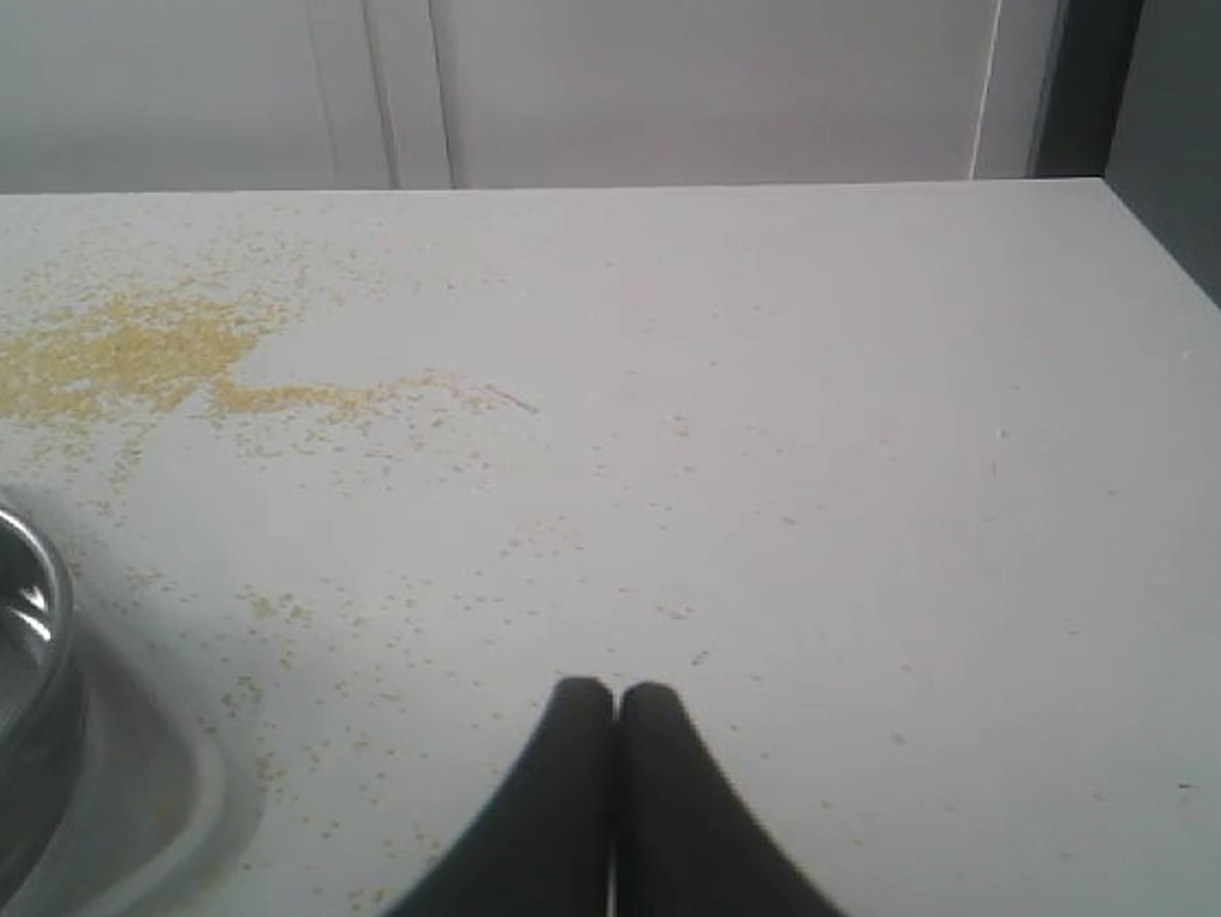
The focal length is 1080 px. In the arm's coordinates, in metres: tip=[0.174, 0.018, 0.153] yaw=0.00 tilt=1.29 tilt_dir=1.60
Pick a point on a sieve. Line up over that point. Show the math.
Sieve: at (9, 646)
Where the gripper would land: below the image
Gap right in the image ≈ -0.213 m
Gap up in the image ≈ 0.178 m
Image right, in the arm's axes = (cos(yaw), sin(yaw)) = (cos(0.00), sin(0.00)) = (1.000, 0.000)
Image up, in the arm's axes = (-sin(yaw), cos(yaw)) = (0.000, 1.000)
Move = gap right × image right + gap up × image up = -0.213 × (1.000, 0.000) + 0.178 × (0.000, 1.000) = (-0.213, 0.178) m
Target = tip + move = (0.174, 0.018) + (-0.213, 0.178) = (-0.039, 0.196) m
Distance to move = √((-0.213)² + 0.178²) = 0.278 m
Lined up before moving (within 0.02 m)? 0.278 ≥ 0.02, so no
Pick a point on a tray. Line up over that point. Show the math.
Tray: at (138, 799)
Where the gripper would land: below the image
Gap right in the image ≈ -0.151 m
Gap up in the image ≈ 0.119 m
Image right, in the arm's axes = (cos(yaw), sin(yaw)) = (cos(0.00), sin(0.00)) = (1.000, 0.000)
Image up, in the arm's axes = (-sin(yaw), cos(yaw)) = (0.000, 1.000)
Move = gap right × image right + gap up × image up = -0.151 × (1.000, 0.000) + 0.119 × (0.000, 1.000) = (-0.151, 0.119) m
Target = tip + move = (0.174, 0.018) + (-0.151, 0.119) = (0.023, 0.137) m
Distance to move = √((-0.151)² + 0.119²) = 0.192 m
Lined up before moving (within 0.02 m)? 0.192 ≥ 0.02, so no
